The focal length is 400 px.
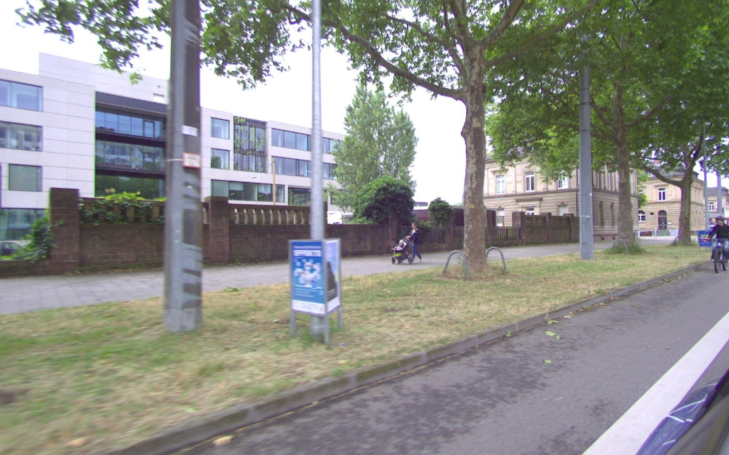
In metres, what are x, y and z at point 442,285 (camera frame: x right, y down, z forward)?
(1.78, 1.28, 9.11)

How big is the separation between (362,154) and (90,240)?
85.9ft

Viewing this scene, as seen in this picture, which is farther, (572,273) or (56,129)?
(56,129)

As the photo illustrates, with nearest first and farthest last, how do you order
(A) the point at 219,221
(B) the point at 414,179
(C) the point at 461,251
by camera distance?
(C) the point at 461,251 < (A) the point at 219,221 < (B) the point at 414,179

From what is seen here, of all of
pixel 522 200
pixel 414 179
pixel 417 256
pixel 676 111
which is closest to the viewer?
pixel 417 256

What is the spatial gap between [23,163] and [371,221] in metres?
37.1

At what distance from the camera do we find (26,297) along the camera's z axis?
793 centimetres

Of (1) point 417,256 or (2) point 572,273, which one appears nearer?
(2) point 572,273

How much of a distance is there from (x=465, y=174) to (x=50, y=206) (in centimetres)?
1210

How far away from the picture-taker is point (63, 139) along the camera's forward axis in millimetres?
39047

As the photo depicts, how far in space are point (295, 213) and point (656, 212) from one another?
78279 millimetres

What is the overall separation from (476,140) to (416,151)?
2867cm

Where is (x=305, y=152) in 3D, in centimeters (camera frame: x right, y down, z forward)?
(-868, -1056, 5770)

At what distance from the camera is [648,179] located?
72.5 m

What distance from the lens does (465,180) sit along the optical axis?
36.3 feet

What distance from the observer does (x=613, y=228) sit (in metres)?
43.6

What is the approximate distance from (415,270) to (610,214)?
39997 millimetres

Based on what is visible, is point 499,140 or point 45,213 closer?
point 45,213

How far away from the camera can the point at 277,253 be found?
16620 millimetres

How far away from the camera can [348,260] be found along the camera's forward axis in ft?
54.9

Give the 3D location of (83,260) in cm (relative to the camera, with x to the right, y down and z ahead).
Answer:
(-866, 98, 1216)

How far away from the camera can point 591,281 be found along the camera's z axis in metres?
9.39

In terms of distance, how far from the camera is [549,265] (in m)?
14.3
